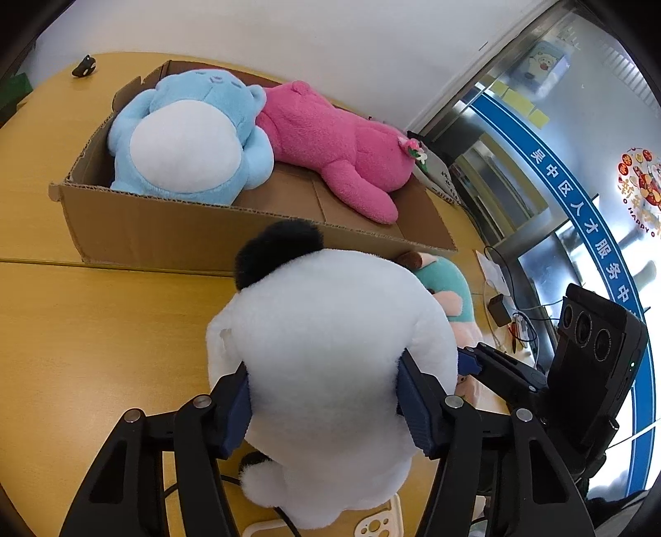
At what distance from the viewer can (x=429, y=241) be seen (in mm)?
387

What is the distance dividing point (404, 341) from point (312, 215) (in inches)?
10.56

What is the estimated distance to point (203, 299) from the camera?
217 millimetres

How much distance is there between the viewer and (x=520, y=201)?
695 mm

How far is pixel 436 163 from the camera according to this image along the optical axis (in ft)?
2.60

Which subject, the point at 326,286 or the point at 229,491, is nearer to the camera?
the point at 326,286

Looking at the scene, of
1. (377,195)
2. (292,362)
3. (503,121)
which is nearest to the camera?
(292,362)

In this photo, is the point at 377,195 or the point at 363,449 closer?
the point at 363,449

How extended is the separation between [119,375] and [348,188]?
0.36 m

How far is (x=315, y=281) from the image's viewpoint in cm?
11.0

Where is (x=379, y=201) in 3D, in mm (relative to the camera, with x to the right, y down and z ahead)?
(85, -134, 387)

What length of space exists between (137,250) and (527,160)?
109.7 cm

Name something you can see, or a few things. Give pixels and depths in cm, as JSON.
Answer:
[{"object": "panda plush", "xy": [331, 364], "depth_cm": 10.1}, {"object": "cardboard box", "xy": [174, 223], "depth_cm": 16.3}]

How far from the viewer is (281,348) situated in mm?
103

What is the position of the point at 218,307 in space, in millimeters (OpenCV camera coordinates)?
(-99, 20, 221)

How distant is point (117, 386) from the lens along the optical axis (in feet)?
0.46

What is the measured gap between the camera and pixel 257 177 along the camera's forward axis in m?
0.25

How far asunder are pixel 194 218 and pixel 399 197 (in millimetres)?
377
